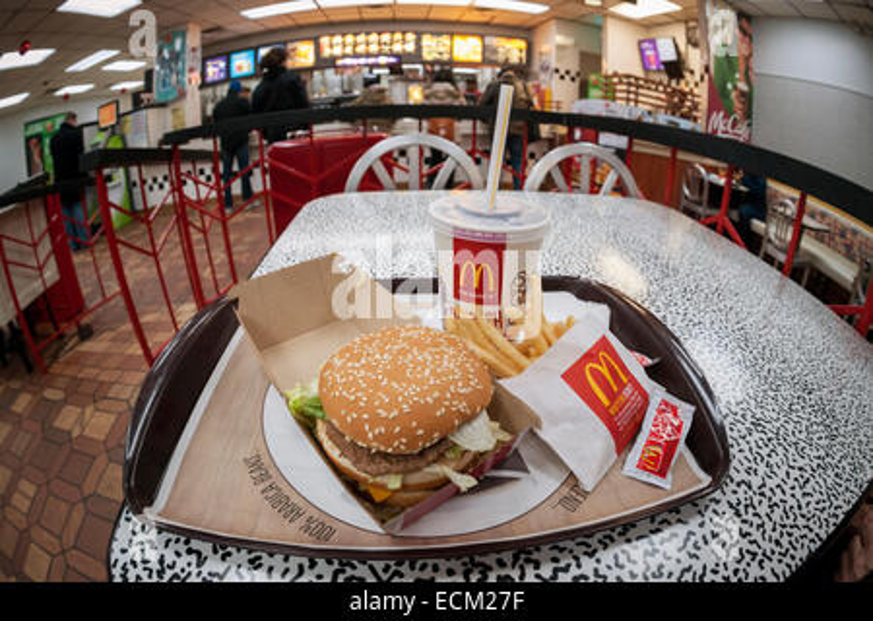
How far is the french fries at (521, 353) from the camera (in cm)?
71.6
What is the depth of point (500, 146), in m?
0.690
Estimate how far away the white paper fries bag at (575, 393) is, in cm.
55.9
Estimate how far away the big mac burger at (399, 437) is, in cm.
56.2
